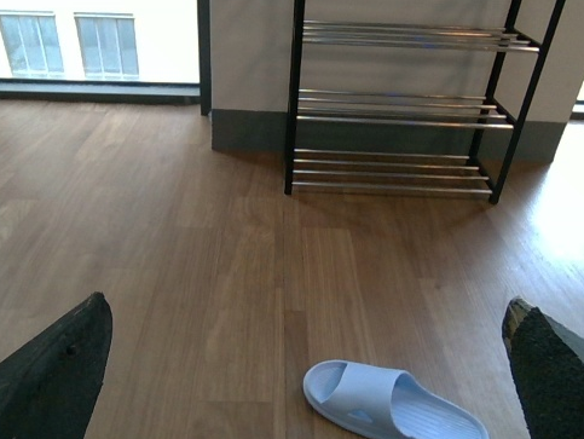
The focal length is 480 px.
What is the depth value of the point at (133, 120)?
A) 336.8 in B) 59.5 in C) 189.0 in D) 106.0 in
B
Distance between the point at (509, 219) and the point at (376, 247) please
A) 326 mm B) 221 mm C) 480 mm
A
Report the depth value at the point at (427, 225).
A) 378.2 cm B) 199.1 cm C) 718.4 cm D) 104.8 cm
D
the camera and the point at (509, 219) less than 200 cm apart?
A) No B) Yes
B
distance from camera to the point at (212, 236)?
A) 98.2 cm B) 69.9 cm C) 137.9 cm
A
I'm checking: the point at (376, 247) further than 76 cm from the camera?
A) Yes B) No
A
